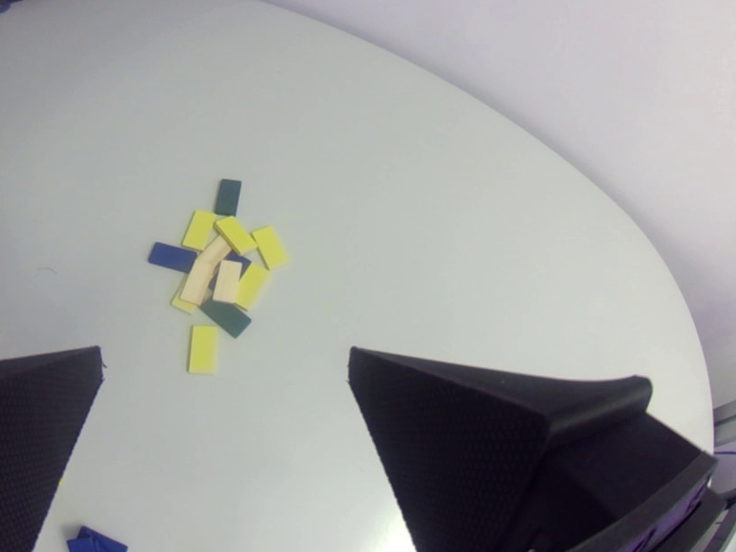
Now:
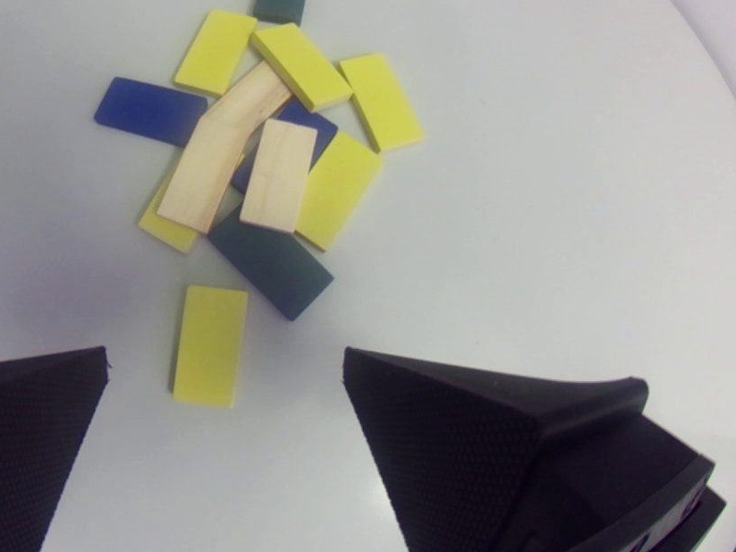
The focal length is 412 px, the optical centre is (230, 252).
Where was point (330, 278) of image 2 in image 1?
[250, 321]
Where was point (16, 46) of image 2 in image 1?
[99, 220]
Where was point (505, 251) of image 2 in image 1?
[333, 304]
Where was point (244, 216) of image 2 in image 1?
[214, 298]
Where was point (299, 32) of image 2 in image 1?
[234, 220]
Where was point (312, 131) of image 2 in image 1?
[240, 264]
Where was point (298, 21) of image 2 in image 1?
[234, 214]
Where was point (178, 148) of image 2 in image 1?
[186, 273]
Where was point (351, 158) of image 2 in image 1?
[256, 273]
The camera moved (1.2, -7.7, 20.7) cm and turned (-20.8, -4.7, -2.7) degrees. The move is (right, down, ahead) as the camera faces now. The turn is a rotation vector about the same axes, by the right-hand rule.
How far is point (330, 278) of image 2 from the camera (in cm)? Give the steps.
Match in image 1: (250, 321)
Lens distortion: small
Without the rotation = (250, 321) rotated by (20.8, 4.7, 2.7) degrees = (285, 171)
Parallax in y = 171 - 278 = -107 px
Pixels from centre = 171 - 252 = -81 px
Depth = (focal length * move down - pixels from centre * move ahead) / parallax = (412 * (-7.7) - (-81) * 20.7) / (-107) = (-3172.4 - (-1676.7)) / (-107) = -1495.7 / (-107) = 14.0 cm
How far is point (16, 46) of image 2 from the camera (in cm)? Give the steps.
Match in image 1: (99, 220)
Lens distortion: too large to triangulate
Depth by eye: about 16.7 cm
